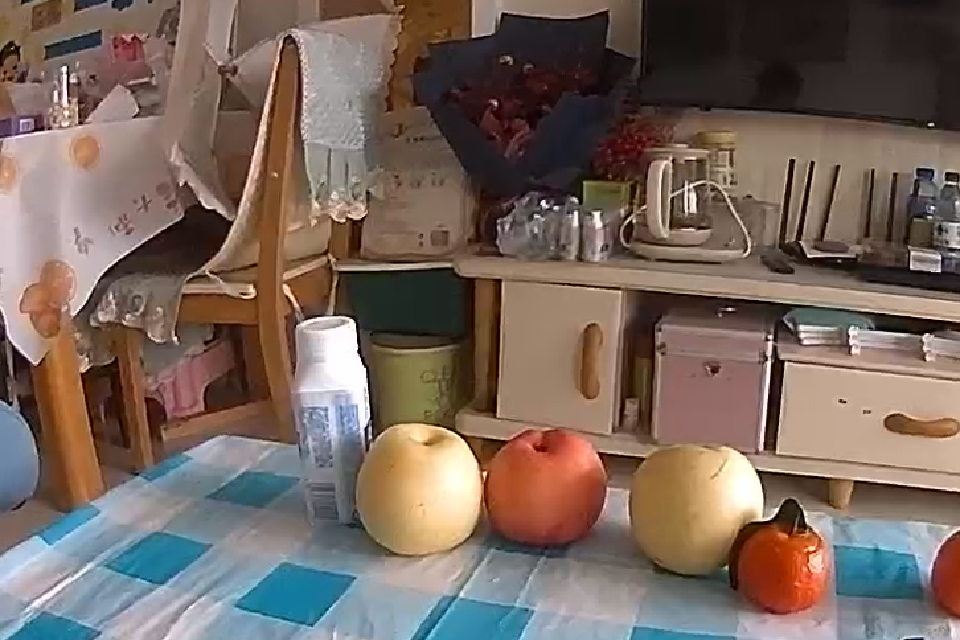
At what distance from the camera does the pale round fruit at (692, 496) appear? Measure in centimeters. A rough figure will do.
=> Around 45 centimeters.
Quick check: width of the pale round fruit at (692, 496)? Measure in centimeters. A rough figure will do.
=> About 8 centimeters, judging by the image.
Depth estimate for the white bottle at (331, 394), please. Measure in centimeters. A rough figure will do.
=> Its depth is about 49 centimeters.
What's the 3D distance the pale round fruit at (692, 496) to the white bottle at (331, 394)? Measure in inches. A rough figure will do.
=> It comes to 9 inches.
